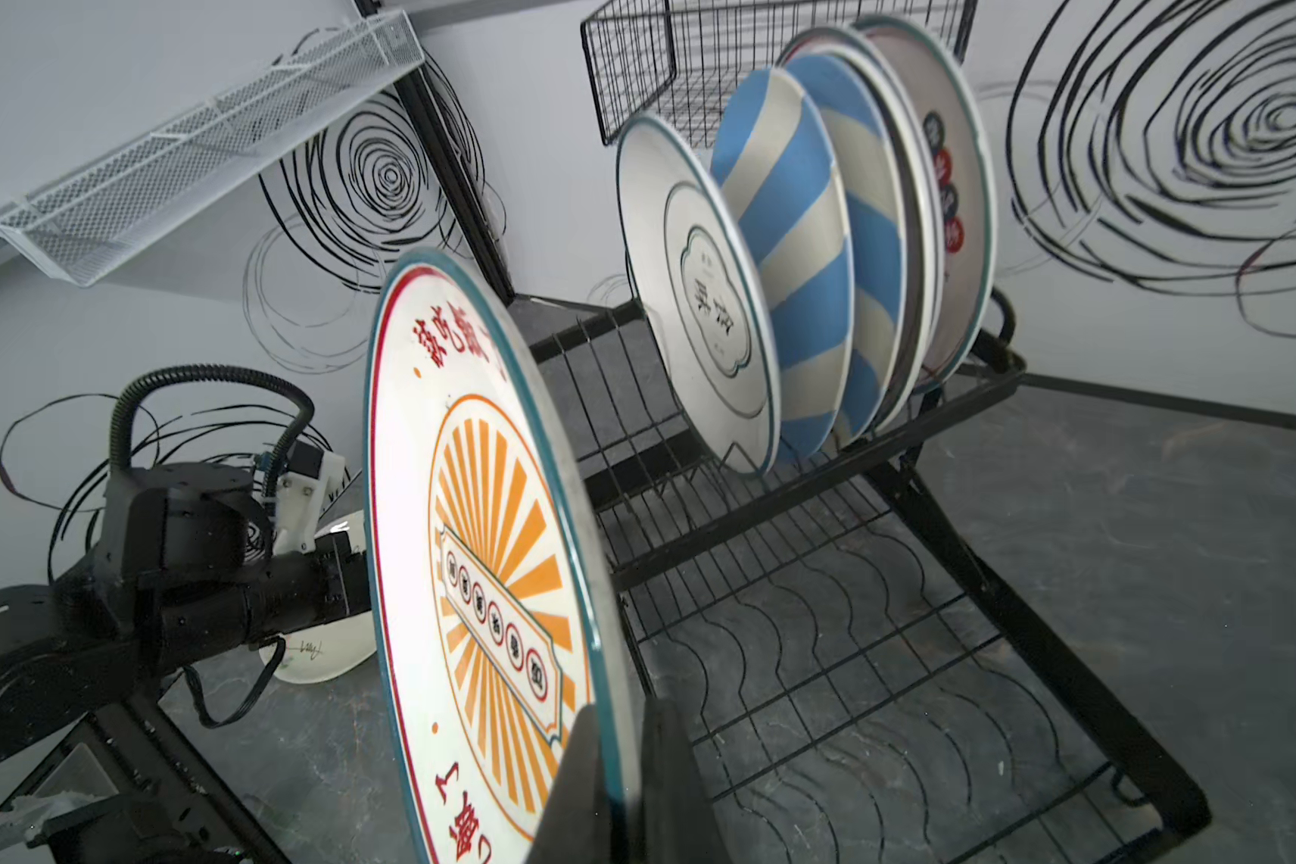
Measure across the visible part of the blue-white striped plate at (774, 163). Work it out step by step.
Physical span ≈ 17.1 cm
Opposite edges: (752, 73), (836, 416)
Apparent span = sqrt((836 - 752)^2 + (416 - 73)^2) = 353 px
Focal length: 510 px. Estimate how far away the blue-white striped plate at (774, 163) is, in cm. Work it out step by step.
Depth = focal length * physical span / apparent span = 510 * 17.1 / 353 = 24.7 cm
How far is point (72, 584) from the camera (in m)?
0.311
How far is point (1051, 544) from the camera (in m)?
0.459
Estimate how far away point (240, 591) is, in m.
0.359
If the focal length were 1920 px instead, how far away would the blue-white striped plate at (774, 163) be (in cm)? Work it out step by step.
Depth = focal length * physical span / apparent span = 1920 * 17.1 / 353 = 93.0 cm
